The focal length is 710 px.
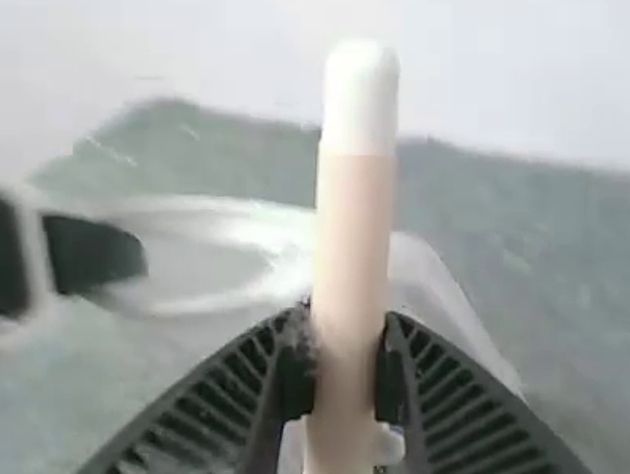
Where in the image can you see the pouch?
(228, 252)

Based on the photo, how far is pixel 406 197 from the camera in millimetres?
631

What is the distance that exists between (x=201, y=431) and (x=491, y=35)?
0.563 m

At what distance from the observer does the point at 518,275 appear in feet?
1.705

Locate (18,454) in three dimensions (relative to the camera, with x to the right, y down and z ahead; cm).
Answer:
(-17.6, 12.8, 46.0)

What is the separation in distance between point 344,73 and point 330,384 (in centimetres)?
5.5

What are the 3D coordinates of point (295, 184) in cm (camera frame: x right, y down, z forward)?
(-1.9, -5.0, 68.3)

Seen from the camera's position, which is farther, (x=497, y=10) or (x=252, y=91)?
(x=252, y=91)

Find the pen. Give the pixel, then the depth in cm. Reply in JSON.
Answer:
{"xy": [352, 213], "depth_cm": 12.1}

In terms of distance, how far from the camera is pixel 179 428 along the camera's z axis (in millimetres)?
98

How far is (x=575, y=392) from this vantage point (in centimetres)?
43.3

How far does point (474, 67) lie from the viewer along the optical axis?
626 mm

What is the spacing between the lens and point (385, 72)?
115 mm

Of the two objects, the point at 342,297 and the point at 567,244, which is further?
the point at 567,244

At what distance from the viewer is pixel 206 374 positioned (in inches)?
4.22

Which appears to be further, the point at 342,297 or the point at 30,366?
the point at 30,366

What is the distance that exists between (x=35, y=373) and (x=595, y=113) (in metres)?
0.481

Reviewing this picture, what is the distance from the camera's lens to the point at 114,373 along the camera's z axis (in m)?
0.495

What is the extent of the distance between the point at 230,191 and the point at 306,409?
58.6cm
